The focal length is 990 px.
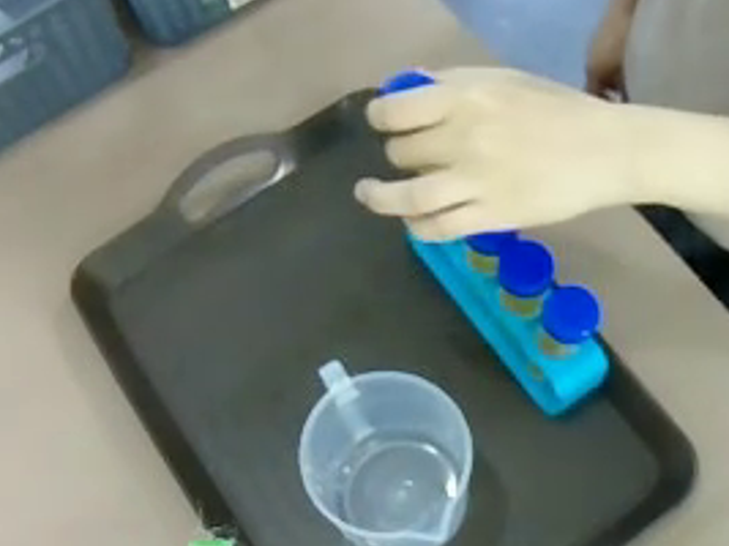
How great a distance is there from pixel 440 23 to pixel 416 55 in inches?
1.57

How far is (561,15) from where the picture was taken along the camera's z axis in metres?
1.933

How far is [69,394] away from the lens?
2.318 feet

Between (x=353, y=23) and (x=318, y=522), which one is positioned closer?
(x=318, y=522)

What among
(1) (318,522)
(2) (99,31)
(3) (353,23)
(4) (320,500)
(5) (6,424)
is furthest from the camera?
(3) (353,23)

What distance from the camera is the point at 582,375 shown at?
2.002 ft

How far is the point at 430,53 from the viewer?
2.629ft

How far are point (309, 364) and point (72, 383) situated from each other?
7.08 inches

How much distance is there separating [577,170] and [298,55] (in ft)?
1.257

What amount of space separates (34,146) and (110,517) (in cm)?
32.6

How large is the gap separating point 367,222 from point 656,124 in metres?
0.284

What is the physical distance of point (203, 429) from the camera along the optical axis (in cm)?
67.8

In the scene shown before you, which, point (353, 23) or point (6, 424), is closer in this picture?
point (6, 424)

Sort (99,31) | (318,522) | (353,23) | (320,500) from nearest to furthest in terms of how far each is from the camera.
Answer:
(320,500) → (318,522) → (99,31) → (353,23)

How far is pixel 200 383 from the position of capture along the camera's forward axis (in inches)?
27.33

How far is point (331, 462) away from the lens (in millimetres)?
604

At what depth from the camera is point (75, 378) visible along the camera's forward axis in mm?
711

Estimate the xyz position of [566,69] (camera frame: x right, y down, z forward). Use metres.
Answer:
(0.388, -0.397, 1.876)

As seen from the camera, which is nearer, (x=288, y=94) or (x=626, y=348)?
(x=626, y=348)

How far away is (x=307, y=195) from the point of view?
2.465 feet

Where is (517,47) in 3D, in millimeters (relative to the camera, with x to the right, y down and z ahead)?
(296, -445, 1909)

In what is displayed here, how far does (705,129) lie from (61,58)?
508 millimetres

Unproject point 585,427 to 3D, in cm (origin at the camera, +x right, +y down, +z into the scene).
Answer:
(14.7, 10.4, 64.9)
